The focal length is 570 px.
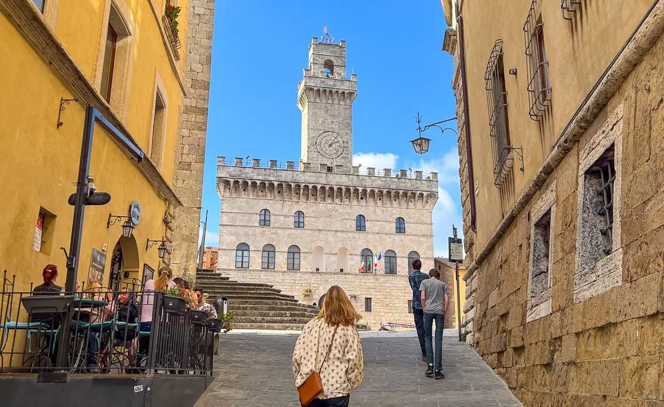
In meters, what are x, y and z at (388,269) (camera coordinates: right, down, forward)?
(4.32, 5.00, 43.75)

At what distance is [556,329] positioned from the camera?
17.9 ft

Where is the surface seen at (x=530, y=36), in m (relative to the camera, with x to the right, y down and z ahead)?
(2.32, -1.95, 6.72)

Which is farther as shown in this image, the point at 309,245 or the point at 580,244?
the point at 309,245

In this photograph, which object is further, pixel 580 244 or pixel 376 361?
pixel 376 361

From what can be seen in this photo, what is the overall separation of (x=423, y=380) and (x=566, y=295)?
358 centimetres

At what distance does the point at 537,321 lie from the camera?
6145mm

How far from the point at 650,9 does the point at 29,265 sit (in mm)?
6363

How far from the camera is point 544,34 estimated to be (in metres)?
6.33

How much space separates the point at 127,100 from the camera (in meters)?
9.59

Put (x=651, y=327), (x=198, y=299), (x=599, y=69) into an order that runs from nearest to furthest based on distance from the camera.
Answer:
(x=651, y=327)
(x=599, y=69)
(x=198, y=299)

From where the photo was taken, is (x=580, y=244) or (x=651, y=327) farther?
(x=580, y=244)

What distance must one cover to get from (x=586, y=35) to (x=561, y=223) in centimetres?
176

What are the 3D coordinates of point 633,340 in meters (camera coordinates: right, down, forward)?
(2.02, 0.92, 3.84)

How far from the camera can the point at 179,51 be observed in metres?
13.6

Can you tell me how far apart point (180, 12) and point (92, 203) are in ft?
27.6

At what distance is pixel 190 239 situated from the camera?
1645cm

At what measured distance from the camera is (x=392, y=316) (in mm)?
42469

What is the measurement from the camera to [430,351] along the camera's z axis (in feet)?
28.5

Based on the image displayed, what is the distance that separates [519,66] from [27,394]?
256 inches

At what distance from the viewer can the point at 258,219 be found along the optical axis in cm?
4241

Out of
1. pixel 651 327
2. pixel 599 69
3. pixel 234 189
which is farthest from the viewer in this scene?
pixel 234 189

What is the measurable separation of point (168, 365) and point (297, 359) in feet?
6.92
